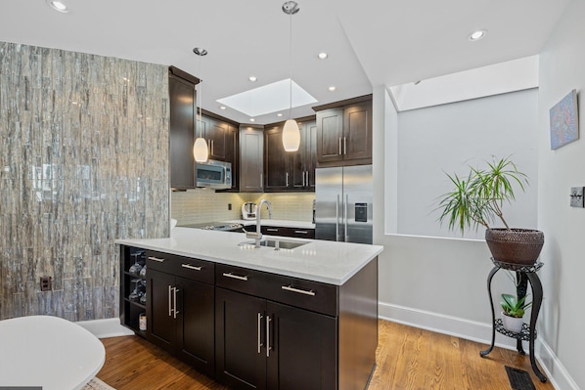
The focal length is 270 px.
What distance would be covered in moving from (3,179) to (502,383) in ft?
13.3

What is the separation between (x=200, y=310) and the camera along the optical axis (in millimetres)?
1811

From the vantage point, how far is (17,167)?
7.09 feet

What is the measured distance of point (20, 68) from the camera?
86.0 inches

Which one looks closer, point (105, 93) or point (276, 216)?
point (105, 93)

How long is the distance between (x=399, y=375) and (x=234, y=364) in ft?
3.93

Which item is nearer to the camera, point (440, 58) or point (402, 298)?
point (440, 58)

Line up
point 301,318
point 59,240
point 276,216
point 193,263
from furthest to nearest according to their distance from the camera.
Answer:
1. point 276,216
2. point 59,240
3. point 193,263
4. point 301,318

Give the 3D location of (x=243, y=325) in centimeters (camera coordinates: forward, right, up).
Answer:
(159, -30, -79)

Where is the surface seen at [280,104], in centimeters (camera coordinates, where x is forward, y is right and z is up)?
(399, -19, 135)

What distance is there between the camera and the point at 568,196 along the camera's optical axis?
1.70 m

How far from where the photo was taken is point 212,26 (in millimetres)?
2029

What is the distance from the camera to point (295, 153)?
14.2 feet

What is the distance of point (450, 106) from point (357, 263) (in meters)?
2.93

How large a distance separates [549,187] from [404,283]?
1.45m

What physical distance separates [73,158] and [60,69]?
771 millimetres

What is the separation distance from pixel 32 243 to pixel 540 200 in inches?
167

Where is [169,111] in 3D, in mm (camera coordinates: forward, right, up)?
(2686, -1246, 838)

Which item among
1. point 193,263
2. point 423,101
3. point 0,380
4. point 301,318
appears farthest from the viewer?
point 423,101

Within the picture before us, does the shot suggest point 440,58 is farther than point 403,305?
No

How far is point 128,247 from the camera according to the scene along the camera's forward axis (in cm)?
248

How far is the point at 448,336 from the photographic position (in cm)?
247

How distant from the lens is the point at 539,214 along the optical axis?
2233mm
